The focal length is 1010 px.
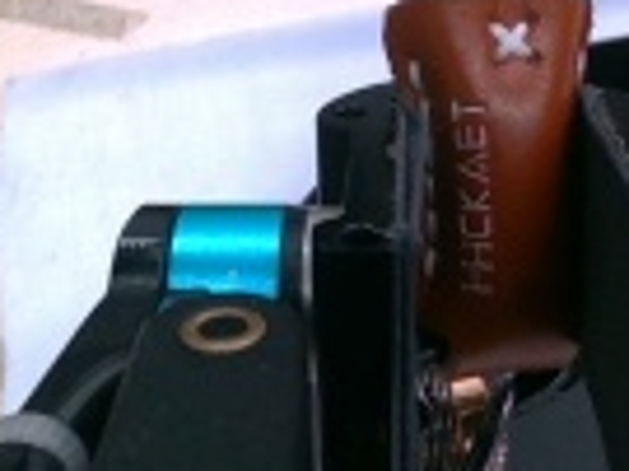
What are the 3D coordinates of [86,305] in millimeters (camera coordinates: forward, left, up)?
(254, 55, -16)

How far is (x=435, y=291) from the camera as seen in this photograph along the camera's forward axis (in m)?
0.10

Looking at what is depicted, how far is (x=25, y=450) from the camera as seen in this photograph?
0.07 m

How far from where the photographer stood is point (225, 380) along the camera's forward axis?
67 mm

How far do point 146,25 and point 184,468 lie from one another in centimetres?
27.5

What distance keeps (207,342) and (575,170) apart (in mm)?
39

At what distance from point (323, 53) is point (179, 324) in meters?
0.22

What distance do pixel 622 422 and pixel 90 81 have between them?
229mm

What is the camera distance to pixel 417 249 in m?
0.08

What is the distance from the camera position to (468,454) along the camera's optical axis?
0.10m

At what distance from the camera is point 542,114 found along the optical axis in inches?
3.48

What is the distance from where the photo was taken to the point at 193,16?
0.32 m

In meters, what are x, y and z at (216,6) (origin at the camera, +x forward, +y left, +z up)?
(0.321, 0.031, 0.073)

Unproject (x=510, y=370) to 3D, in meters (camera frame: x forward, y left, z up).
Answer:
(0.097, -0.019, -0.013)

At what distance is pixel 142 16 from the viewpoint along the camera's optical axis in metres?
0.32

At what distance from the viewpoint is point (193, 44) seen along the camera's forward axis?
289 mm
